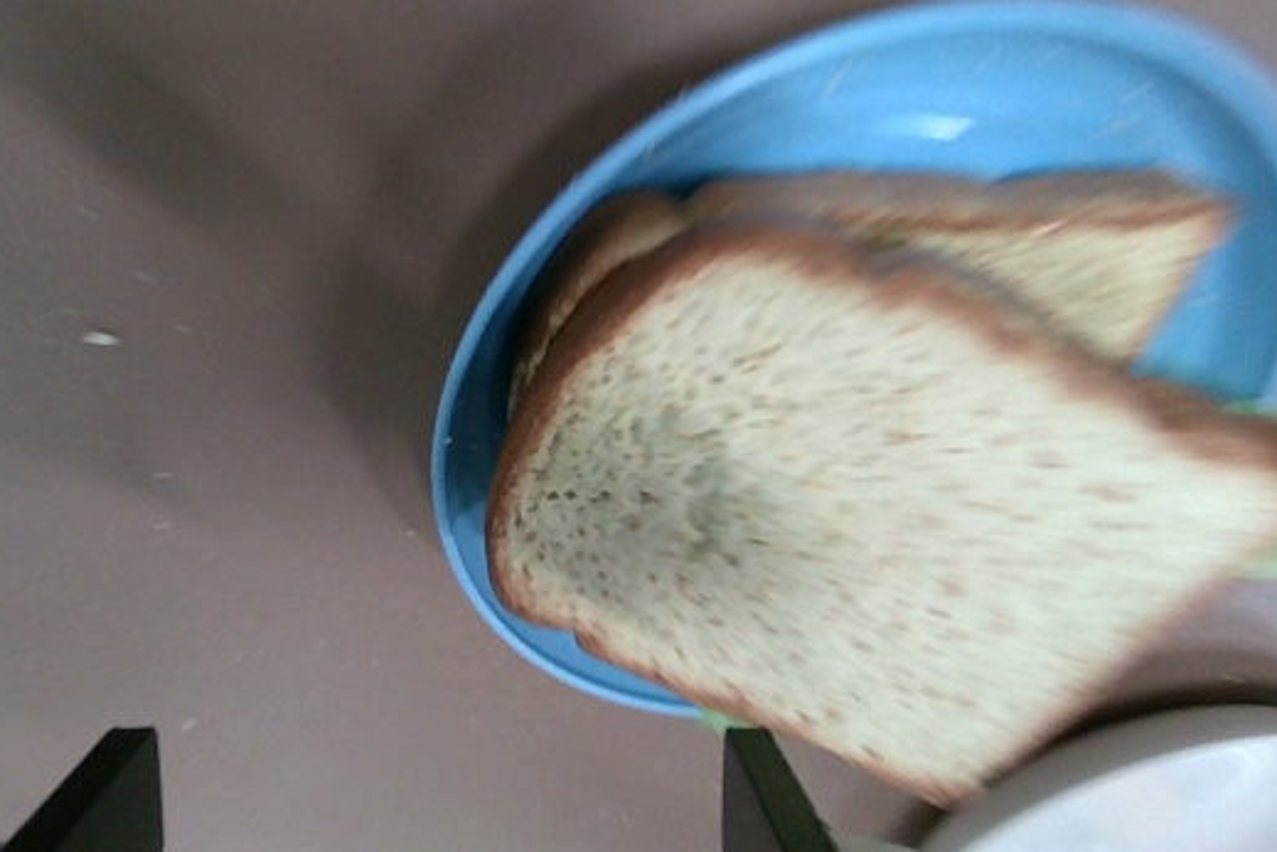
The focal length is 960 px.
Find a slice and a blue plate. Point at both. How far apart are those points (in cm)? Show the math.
Slice: at (810, 483), depth ≈ 18.3 cm
Blue plate: at (1002, 84), depth ≈ 18.0 cm
Difference in the image plane ≈ 8.4 cm
Depth difference = 18.3 - 18.0 = 0.3 cm
Straight-line distance = sqrt(difference in the image plane^2 + depth difference^2) = sqrt(8.4^2 + 0.3^2) = 8.4 cm
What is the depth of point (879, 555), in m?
0.188
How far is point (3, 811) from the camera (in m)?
0.305
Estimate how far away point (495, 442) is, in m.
0.217
